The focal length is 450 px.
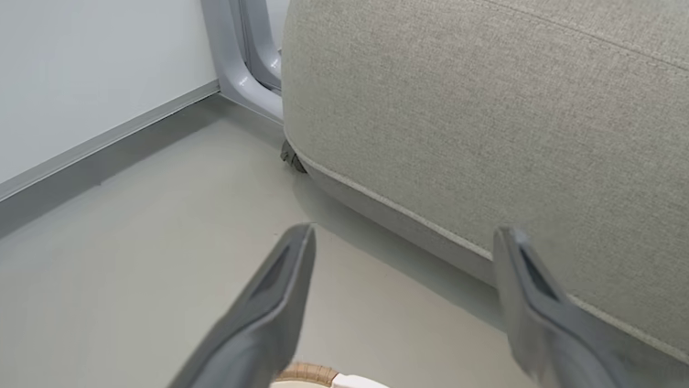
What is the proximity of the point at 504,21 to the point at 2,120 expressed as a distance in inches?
22.35

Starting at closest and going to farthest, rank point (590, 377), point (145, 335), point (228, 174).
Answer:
point (590, 377) < point (145, 335) < point (228, 174)

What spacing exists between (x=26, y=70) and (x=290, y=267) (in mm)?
603

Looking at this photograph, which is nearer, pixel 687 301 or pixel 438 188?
pixel 687 301

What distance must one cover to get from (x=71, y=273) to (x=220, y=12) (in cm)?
42.1

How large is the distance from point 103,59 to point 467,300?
56.6 centimetres

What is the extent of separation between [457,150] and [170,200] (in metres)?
0.454

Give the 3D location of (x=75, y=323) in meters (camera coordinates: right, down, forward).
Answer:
(-0.310, 0.150, 0.524)

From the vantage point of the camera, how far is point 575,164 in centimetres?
33.9

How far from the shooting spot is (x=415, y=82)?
40.3 cm

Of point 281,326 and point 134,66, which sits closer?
point 281,326

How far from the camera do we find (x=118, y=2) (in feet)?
1.999

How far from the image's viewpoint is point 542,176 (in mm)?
359

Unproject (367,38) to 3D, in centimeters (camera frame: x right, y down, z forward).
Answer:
(2.3, -14.0, 42.2)

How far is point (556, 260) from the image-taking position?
387mm

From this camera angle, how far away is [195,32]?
0.708 metres

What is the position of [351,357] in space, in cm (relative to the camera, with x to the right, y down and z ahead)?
(0.9, 18.7, 49.3)

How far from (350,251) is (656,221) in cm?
38.2

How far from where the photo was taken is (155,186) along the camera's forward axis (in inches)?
27.72

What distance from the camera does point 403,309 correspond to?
541 millimetres

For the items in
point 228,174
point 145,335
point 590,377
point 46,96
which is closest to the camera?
point 590,377

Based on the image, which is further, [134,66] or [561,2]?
[134,66]

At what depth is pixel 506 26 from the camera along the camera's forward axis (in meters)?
0.353
